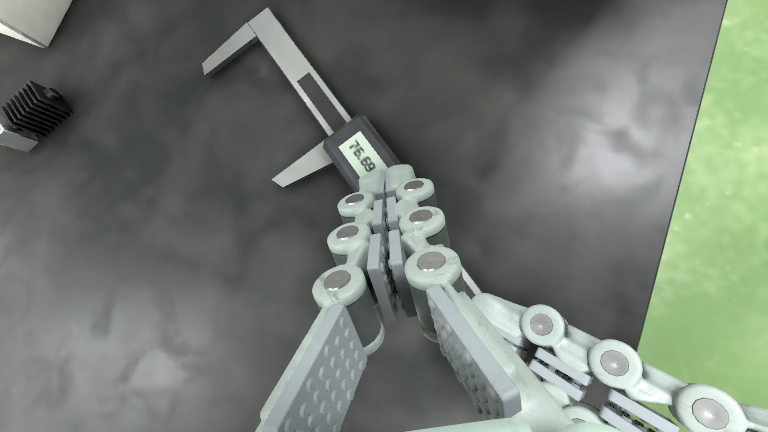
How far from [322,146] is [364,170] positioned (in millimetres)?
33

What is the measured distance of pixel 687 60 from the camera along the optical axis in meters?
0.172

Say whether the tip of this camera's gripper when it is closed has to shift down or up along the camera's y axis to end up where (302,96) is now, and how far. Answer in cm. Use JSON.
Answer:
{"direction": "up", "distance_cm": 6.4}

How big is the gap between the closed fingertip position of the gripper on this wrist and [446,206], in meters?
0.042

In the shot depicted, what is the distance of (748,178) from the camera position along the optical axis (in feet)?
3.140

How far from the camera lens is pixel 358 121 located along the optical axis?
0.591 feet

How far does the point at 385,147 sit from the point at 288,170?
0.186ft

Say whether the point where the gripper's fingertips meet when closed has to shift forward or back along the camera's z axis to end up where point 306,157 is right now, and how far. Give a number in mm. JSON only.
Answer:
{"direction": "forward", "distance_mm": 41}

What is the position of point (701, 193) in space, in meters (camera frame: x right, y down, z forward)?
(0.892, -0.063, 0.970)

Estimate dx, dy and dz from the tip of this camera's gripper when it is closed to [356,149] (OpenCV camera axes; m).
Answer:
(-0.017, -0.030, 0.028)

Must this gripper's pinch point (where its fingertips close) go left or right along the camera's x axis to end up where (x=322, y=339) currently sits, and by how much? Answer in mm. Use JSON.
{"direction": "left", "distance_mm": 17}

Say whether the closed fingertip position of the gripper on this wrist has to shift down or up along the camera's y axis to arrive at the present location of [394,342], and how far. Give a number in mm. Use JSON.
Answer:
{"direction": "down", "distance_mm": 67}

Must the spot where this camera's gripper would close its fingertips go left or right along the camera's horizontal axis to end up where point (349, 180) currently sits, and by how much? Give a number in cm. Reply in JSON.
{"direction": "left", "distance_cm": 2.1}

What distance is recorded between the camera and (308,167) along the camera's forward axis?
19.0 cm

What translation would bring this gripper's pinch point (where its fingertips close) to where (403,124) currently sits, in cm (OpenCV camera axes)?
(0.8, -4.6, 4.1)

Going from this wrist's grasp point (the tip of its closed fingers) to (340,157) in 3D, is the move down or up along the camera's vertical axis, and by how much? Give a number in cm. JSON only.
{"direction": "up", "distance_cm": 2.6}

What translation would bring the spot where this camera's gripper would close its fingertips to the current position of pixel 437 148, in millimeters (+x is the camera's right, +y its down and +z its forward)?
(26, -32, 36)

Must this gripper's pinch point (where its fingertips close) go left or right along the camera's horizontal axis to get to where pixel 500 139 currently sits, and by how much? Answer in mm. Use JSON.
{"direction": "right", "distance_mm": 58}

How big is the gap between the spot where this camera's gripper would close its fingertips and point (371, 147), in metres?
0.042

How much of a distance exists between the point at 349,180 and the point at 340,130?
0.090ft
